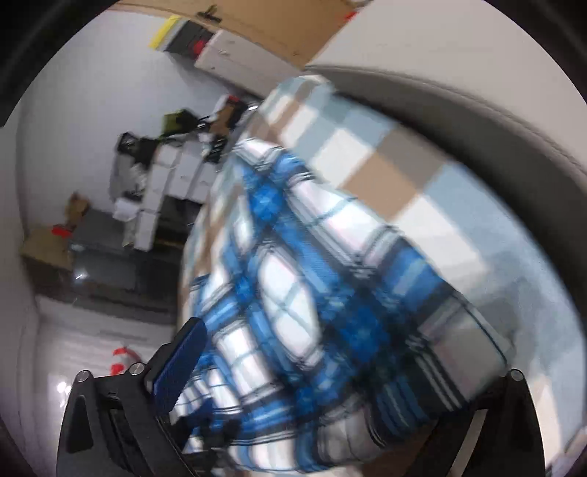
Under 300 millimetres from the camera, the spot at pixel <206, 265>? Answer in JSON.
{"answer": false}
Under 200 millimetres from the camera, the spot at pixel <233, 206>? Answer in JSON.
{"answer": false}
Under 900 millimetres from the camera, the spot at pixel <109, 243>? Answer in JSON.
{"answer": false}
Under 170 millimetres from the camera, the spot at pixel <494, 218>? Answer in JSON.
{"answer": true}
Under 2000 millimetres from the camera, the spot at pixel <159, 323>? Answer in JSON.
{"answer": false}
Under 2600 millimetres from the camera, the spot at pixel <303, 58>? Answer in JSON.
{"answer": true}
